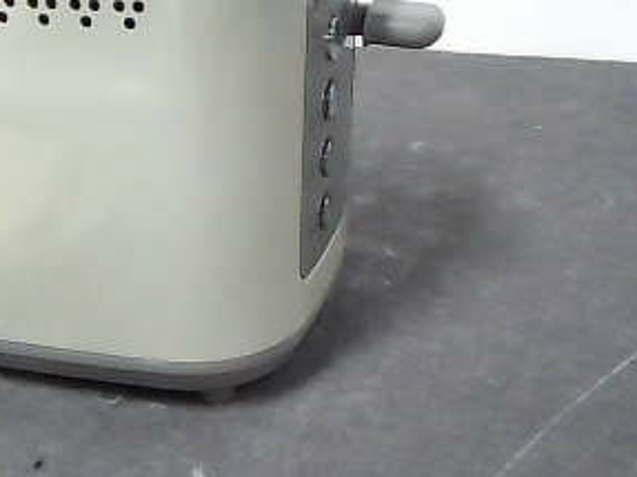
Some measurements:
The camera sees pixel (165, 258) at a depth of 33cm.
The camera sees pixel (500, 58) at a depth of 74cm.
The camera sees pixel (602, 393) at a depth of 38cm.
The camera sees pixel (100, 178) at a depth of 31cm.
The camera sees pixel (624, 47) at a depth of 73cm.
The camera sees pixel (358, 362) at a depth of 39cm.
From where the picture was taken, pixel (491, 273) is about 46cm away.
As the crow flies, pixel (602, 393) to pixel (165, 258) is 17cm.
